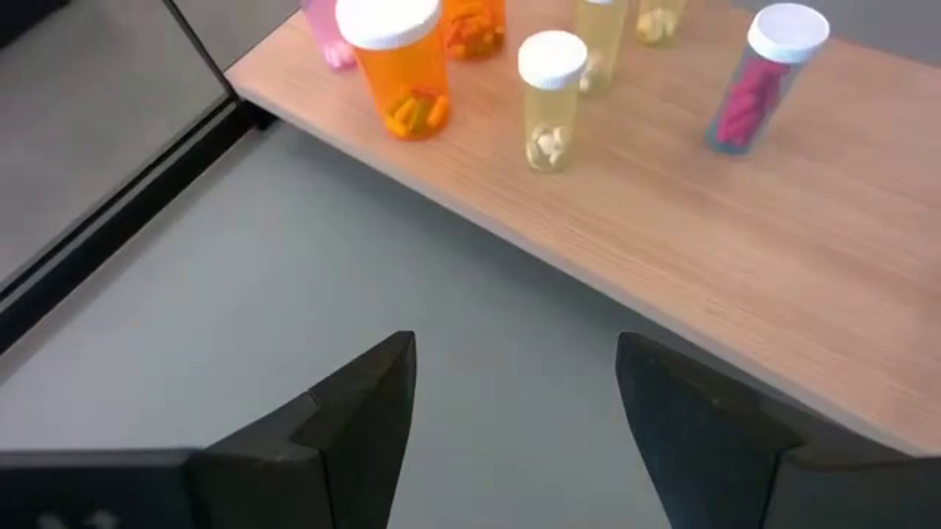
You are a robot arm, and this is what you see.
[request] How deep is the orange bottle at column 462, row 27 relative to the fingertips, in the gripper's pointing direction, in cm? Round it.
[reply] approximately 19 centimeters
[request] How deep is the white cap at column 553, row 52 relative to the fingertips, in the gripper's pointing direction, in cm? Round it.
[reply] approximately 10 centimeters
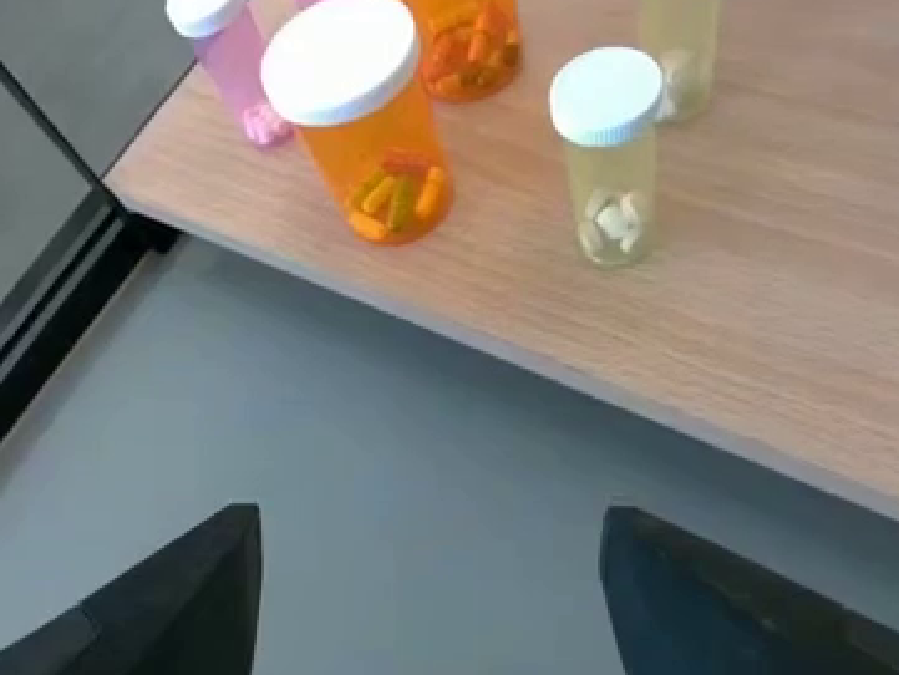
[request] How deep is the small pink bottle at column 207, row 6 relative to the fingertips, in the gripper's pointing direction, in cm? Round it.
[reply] approximately 19 centimeters
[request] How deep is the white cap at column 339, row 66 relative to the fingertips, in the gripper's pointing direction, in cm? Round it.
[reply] approximately 14 centimeters
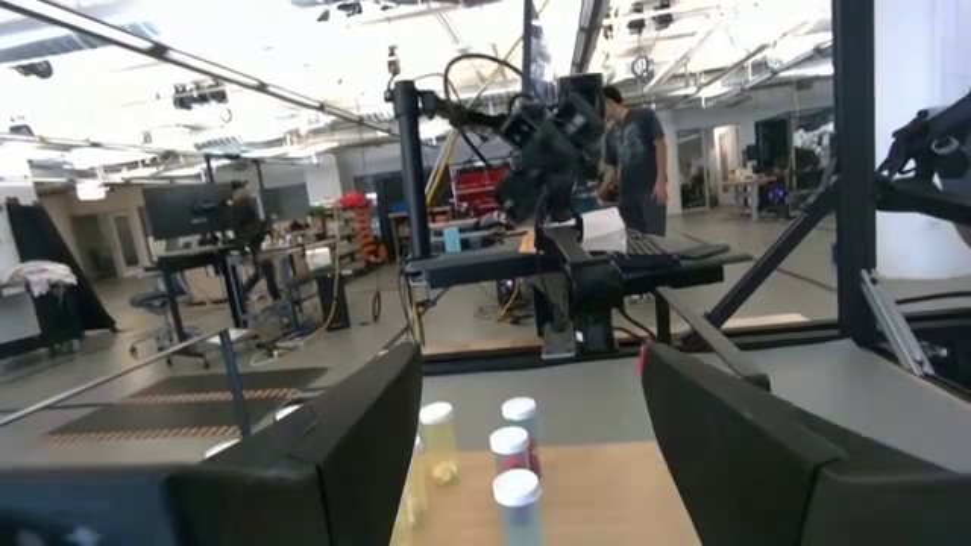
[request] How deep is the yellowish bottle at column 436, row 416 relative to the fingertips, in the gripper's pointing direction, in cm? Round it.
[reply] approximately 22 centimeters
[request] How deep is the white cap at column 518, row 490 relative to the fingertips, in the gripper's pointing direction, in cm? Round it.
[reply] approximately 11 centimeters
